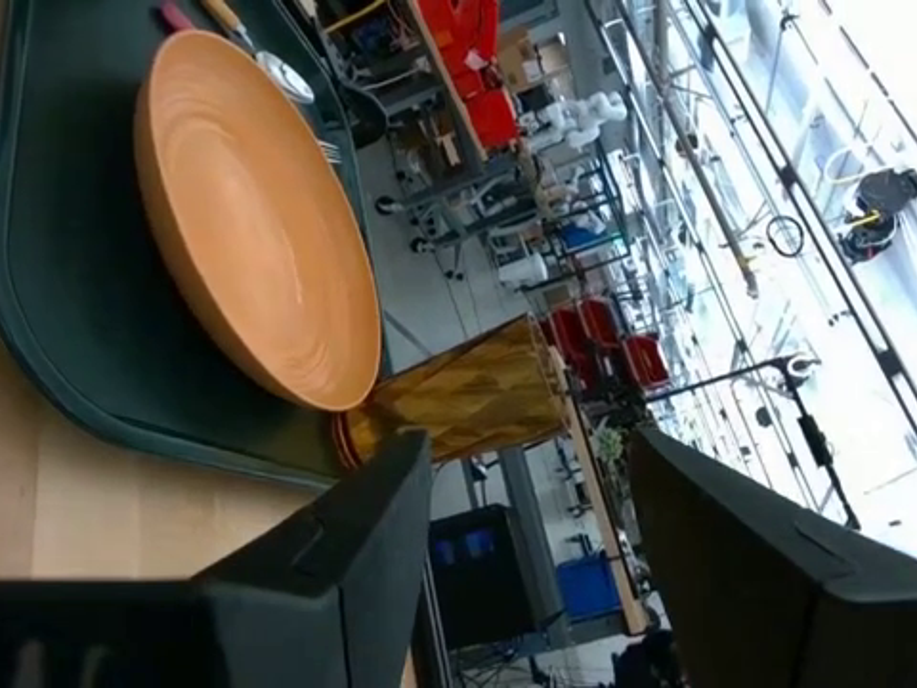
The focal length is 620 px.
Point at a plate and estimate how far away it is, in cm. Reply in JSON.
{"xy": [256, 232], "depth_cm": 41.6}
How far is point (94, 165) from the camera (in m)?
0.288
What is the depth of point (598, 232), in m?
4.473
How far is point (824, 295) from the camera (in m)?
3.721
